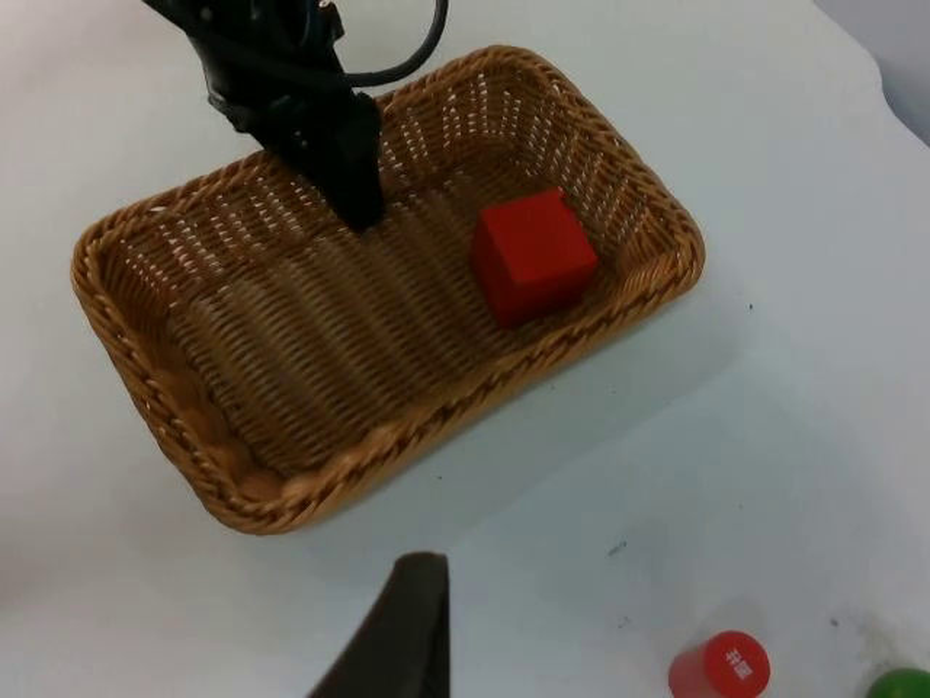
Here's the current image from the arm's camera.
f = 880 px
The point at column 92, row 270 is 67 mm above the table.
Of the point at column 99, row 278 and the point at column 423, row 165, the point at column 99, row 278 is higher.
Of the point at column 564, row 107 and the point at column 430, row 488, the point at column 430, row 488 is lower.
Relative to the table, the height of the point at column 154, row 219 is 62 mm.
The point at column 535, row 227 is 68 mm above the table.
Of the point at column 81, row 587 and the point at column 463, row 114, the point at column 463, row 114 is higher.
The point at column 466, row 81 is 59 mm above the table.
